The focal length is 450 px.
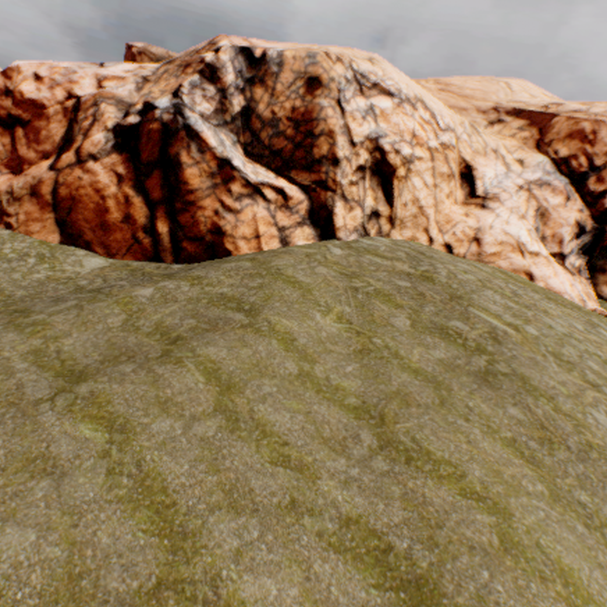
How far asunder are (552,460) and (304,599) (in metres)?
8.59

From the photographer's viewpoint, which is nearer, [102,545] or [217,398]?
[102,545]

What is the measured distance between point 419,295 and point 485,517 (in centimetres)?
1098

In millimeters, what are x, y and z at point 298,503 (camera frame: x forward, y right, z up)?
(9563, -156, -4090)

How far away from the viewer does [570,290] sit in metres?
32.5

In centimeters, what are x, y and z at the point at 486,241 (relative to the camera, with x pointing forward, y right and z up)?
(3131, 1219, 432)

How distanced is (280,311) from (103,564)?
10368 mm

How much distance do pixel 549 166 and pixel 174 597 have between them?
38803 millimetres

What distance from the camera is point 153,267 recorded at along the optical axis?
922 inches

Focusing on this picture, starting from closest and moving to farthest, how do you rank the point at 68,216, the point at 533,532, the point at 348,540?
the point at 348,540 < the point at 533,532 < the point at 68,216

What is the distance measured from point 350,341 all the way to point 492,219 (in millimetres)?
20646

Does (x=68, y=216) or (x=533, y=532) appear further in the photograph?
(x=68, y=216)

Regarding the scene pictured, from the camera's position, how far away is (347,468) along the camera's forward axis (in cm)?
1086

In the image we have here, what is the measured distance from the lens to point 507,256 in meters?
31.3

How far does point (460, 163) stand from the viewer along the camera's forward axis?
3203cm

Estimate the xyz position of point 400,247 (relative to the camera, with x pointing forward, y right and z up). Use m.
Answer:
(25.54, 5.31, 3.26)

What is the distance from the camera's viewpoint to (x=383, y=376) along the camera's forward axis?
47.5 ft

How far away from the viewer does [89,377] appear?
12.2m

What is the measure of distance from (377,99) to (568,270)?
20.1 metres

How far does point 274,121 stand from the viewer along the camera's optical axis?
25.2 meters

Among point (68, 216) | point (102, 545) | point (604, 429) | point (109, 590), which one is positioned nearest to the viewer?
point (109, 590)

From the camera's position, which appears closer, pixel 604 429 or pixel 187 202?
pixel 604 429

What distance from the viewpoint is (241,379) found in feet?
42.0
